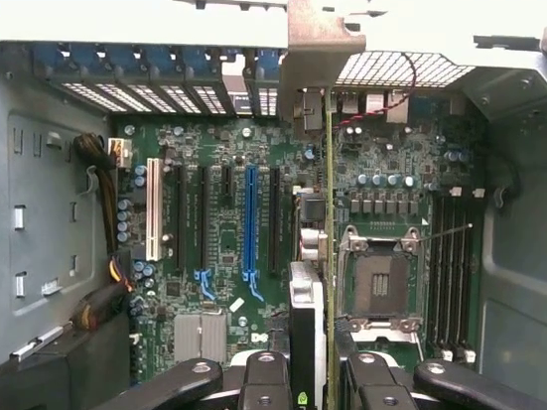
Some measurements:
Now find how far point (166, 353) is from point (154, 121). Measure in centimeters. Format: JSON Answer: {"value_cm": 20.3}
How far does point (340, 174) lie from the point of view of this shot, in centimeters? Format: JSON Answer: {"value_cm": 34.0}
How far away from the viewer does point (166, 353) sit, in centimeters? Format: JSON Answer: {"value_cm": 34.5}
